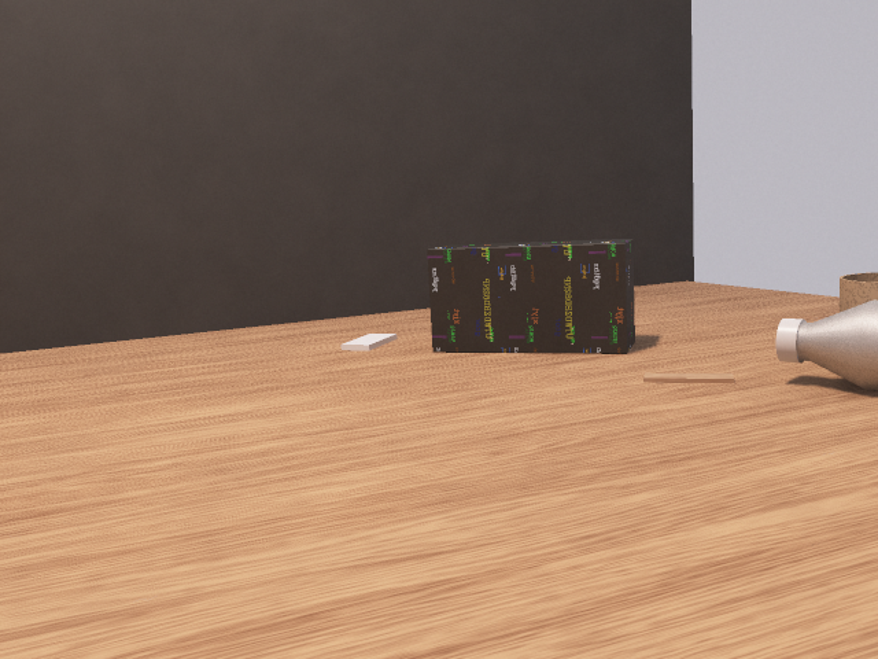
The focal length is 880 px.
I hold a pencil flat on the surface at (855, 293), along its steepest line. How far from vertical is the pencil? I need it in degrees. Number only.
0
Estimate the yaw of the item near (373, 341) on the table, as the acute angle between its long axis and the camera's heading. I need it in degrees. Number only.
21
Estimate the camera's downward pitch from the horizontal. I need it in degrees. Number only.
9
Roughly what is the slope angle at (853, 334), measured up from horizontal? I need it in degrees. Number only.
68
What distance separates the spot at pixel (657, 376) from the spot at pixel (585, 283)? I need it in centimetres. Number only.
13.5
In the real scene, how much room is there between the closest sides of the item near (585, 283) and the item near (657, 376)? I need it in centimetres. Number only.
9.3
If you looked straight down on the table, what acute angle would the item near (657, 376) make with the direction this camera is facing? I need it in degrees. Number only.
74
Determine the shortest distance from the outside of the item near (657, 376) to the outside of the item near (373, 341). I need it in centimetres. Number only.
28.0
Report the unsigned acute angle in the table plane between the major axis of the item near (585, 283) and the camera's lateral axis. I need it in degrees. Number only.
19
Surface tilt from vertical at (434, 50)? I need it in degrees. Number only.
0
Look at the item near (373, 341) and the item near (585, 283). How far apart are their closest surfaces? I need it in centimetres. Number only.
6.4
